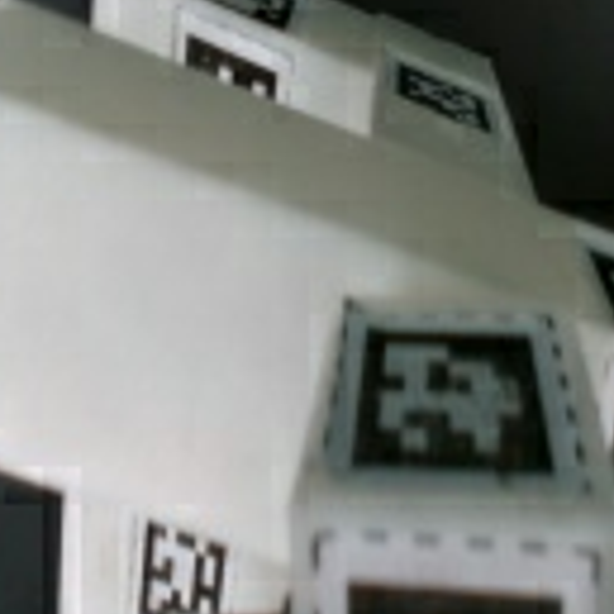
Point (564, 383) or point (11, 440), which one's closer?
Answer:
point (564, 383)
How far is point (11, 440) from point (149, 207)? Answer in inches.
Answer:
1
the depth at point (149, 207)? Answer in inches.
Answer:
4
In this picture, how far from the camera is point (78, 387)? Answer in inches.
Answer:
4
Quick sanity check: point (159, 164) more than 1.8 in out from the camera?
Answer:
Yes
